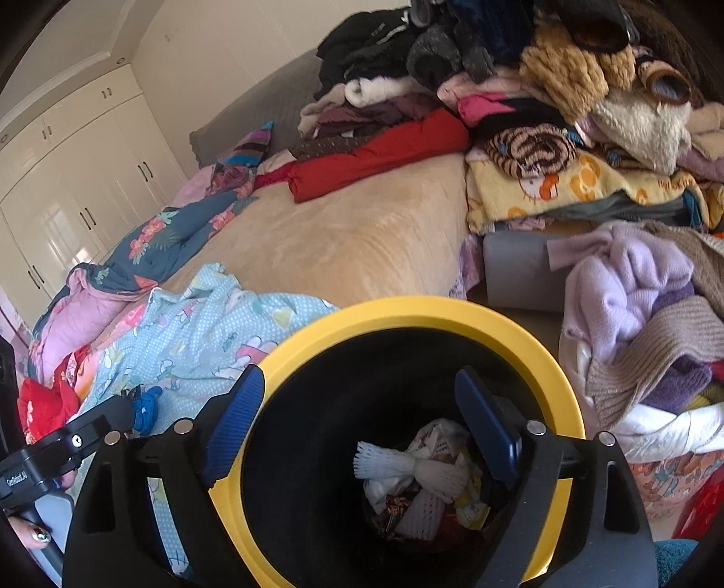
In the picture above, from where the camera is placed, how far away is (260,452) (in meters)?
0.211

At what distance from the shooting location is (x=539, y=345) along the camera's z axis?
0.159 meters

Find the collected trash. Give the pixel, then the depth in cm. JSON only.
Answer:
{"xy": [426, 475], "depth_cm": 27.1}

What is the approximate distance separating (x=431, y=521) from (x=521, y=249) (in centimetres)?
58.3

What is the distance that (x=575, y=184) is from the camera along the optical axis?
43.2cm

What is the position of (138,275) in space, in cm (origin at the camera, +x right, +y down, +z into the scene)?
(-81.1, -8.1, 77.7)

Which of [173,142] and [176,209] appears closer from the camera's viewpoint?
[176,209]

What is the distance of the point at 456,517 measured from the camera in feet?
0.774

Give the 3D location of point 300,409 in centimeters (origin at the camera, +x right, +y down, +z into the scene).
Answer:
(-5.9, 11.1, 25.6)

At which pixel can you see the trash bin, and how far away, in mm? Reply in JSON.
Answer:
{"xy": [410, 312], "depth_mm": 235}

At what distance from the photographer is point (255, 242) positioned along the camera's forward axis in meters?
0.640

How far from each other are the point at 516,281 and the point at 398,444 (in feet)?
1.653

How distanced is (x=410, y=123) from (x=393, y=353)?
631 mm

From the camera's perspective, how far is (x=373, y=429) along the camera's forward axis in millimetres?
314

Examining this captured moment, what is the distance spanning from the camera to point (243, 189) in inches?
45.68

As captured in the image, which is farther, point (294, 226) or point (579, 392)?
point (294, 226)

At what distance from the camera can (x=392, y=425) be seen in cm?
32.3

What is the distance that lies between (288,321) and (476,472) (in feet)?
0.929

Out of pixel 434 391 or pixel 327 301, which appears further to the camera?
pixel 327 301
